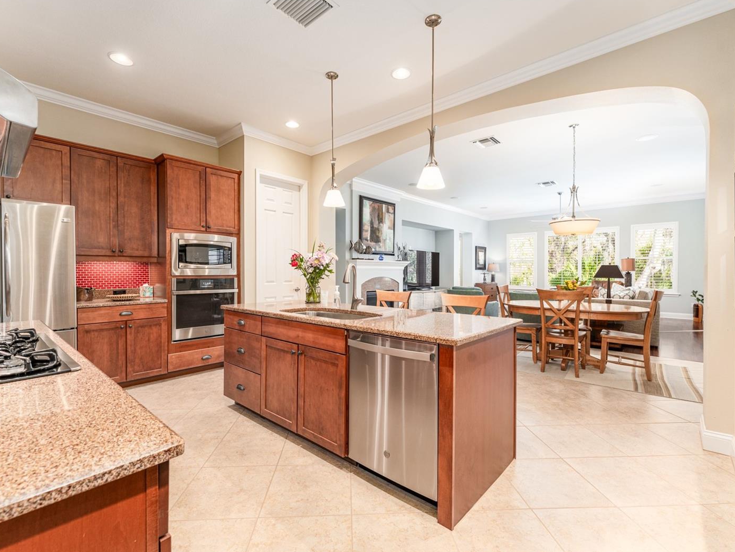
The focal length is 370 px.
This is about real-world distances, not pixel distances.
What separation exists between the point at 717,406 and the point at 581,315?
2.08 meters

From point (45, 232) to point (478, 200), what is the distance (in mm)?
7803

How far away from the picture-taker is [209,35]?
8.76 ft

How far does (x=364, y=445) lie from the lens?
80.7 inches

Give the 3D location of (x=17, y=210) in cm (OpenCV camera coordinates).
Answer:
(-288, -54, 302)

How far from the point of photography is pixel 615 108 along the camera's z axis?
391 centimetres

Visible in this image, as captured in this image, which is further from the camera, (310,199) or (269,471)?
(310,199)

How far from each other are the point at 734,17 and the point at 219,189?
4.45m

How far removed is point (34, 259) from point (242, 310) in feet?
6.22

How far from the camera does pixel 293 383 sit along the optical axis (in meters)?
2.46

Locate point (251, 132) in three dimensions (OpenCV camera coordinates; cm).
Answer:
(-137, -170, 438)

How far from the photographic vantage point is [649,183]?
7.12m

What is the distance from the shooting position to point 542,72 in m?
2.99

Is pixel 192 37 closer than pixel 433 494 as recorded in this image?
No

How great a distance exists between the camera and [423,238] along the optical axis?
9.75 metres

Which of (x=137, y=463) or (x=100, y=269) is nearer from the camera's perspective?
(x=137, y=463)

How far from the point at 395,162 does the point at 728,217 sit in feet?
13.7

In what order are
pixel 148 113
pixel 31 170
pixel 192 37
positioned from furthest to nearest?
pixel 148 113 > pixel 31 170 > pixel 192 37

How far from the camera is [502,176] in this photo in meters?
6.53

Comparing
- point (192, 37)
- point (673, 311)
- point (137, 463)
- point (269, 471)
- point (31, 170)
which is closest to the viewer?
point (137, 463)

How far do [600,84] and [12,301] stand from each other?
489cm

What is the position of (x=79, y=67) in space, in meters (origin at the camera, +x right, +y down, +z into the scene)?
(-2.40, -1.73, 3.06)

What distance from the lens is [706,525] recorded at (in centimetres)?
171
